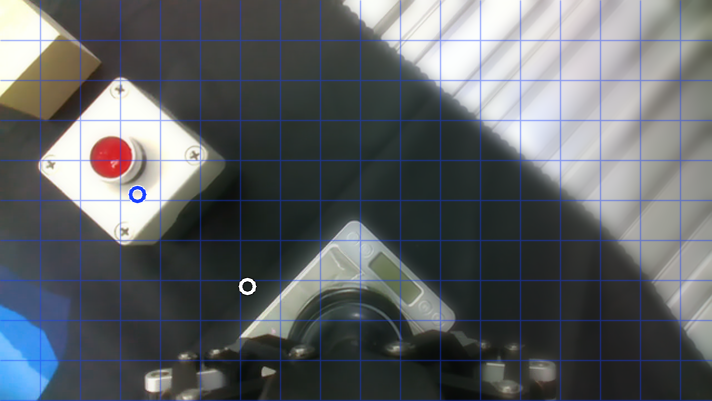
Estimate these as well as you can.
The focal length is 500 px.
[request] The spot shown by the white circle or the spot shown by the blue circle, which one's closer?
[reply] the spot shown by the blue circle
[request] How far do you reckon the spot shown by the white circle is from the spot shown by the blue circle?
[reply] 0.115 meters
